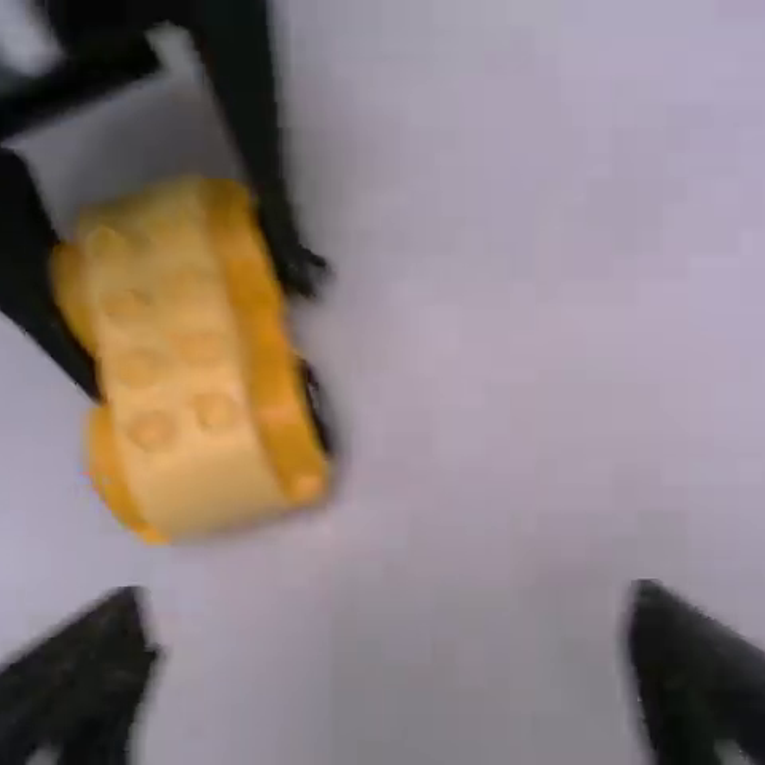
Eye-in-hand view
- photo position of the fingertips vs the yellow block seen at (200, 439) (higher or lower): Lower.
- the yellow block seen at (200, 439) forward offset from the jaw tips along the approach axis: 0.054 m.
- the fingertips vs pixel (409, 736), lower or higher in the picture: Higher.
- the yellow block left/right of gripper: Left.
